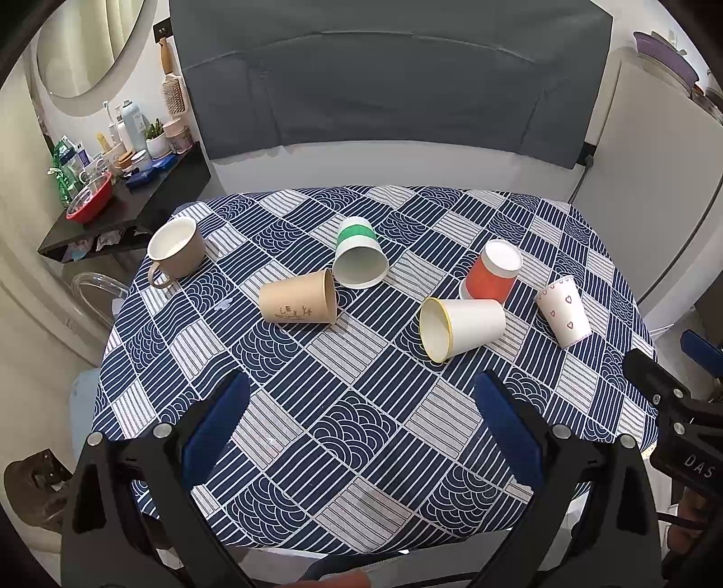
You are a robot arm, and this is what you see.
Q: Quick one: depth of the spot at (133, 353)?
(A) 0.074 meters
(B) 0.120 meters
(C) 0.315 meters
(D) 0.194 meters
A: C
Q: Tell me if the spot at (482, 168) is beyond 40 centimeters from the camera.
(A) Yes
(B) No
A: A
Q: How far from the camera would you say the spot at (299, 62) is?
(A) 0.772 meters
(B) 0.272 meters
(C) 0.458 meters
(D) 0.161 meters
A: C
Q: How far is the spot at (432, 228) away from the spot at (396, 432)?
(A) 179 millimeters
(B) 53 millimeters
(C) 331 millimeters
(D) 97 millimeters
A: C
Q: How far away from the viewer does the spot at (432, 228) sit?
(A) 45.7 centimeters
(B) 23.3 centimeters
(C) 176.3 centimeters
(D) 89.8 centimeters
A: A
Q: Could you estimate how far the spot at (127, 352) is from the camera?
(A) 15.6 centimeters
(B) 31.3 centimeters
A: B
